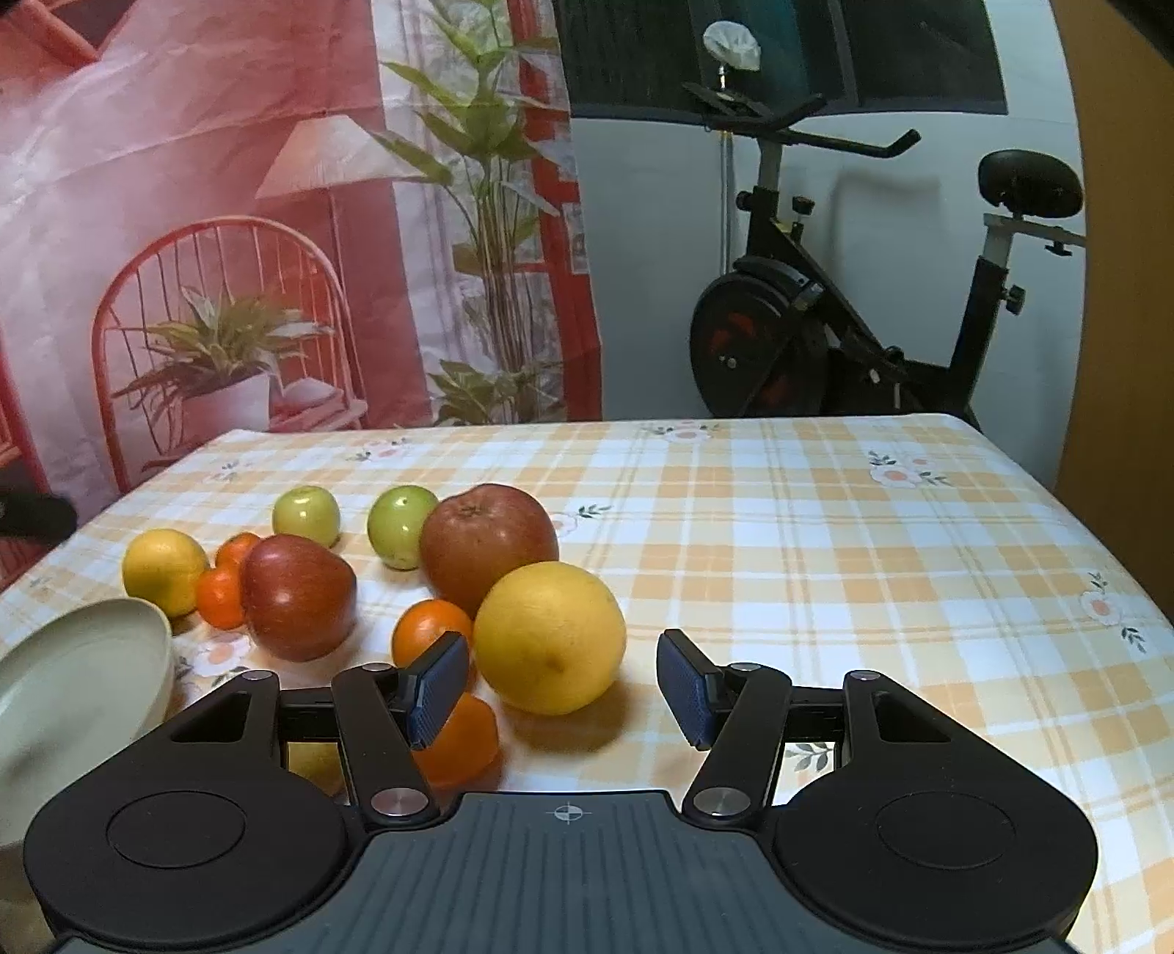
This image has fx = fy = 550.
<question>depth check: the red apple @ (486, 531) vs the bigger lemon @ (548, 627), which is farther</question>
<answer>red apple</answer>
<question>Is the width of the bigger lemon @ (548, 627) above 1 in?</question>
<answer>Yes</answer>
<question>What's the depth to the exercise bike, in inches? Leave out the unit.</question>
<answer>45.7</answer>
